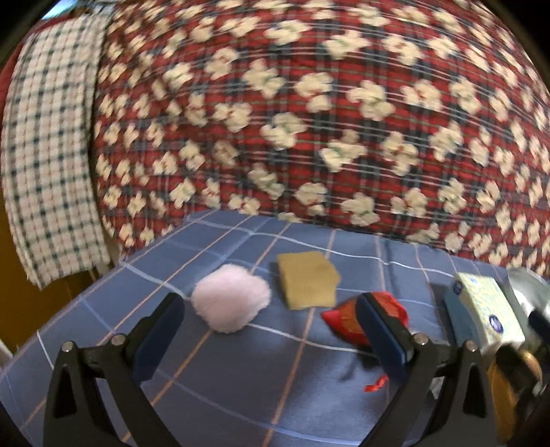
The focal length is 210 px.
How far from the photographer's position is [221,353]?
0.548 ft

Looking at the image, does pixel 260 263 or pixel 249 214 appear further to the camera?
pixel 249 214

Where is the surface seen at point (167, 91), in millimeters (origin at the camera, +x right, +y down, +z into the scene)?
(-233, -331, 359)

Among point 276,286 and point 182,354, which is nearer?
point 182,354

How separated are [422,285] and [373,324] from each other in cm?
25.0

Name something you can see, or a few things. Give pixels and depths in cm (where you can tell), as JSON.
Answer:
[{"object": "checked towel", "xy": [45, 154]}, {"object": "pink fluffy ball", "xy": [231, 297], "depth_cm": 19.5}, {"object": "red flowered quilt", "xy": [309, 120], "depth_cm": 31.5}, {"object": "red crinkled bag", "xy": [347, 319], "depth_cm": 17.8}, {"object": "yellow sponge", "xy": [307, 284], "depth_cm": 21.1}]

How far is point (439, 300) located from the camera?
219 millimetres

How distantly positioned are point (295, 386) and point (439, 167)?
15.75 inches

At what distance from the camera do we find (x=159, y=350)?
74 mm

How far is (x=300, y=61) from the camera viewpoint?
0.27 metres

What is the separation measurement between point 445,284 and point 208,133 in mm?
526

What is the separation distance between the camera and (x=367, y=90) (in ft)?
0.84

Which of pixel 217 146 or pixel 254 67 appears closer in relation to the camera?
pixel 254 67

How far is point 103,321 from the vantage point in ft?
0.55

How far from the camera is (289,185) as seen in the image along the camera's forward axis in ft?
1.30

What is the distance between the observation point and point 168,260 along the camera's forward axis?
287 mm

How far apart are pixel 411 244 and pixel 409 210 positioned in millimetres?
74

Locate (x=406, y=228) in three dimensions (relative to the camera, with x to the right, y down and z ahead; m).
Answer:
(0.274, -0.013, 0.353)
